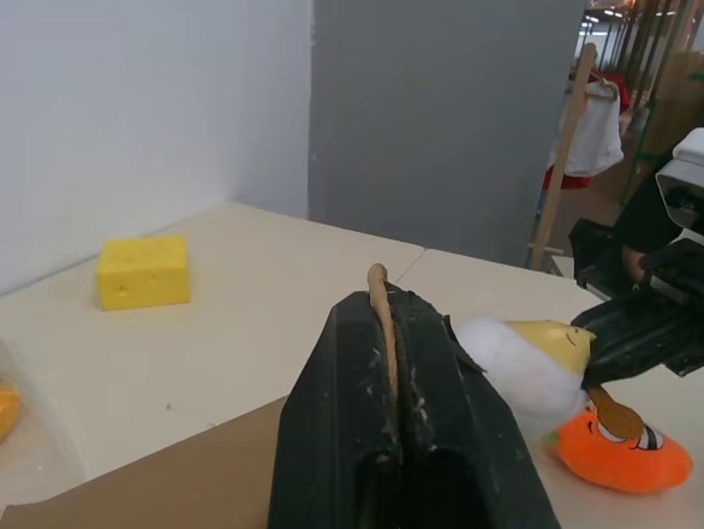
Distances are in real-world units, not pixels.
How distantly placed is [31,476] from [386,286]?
360 millimetres

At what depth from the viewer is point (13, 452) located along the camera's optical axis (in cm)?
33.9

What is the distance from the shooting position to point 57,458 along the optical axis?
1.111 ft

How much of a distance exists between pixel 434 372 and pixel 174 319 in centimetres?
49.6

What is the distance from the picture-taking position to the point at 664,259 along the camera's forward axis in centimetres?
22.4

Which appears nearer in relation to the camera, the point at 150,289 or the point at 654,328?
the point at 654,328

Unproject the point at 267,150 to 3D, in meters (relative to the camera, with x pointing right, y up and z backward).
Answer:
(-0.161, 0.215, -0.897)

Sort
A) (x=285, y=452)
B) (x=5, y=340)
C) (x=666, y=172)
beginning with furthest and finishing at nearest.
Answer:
(x=5, y=340), (x=666, y=172), (x=285, y=452)

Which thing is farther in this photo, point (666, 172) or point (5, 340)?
point (5, 340)

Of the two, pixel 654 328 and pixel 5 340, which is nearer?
pixel 654 328

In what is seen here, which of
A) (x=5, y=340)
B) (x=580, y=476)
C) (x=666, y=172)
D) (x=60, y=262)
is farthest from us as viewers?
(x=60, y=262)

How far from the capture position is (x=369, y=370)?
64 millimetres

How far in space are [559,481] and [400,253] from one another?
16.31 inches

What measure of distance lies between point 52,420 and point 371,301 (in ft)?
1.30

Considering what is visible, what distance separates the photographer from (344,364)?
0.07m

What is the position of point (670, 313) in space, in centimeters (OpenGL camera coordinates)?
(14.8, -2.3, -22.2)

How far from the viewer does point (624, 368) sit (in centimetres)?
21.5

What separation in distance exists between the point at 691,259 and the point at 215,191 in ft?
2.36

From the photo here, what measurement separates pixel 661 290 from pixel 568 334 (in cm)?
5.3

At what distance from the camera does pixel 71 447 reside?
0.35m

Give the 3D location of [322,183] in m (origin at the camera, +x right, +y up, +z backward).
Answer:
(-0.065, 0.178, -1.044)

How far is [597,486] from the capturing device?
34.7 centimetres

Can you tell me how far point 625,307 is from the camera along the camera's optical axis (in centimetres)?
23.2
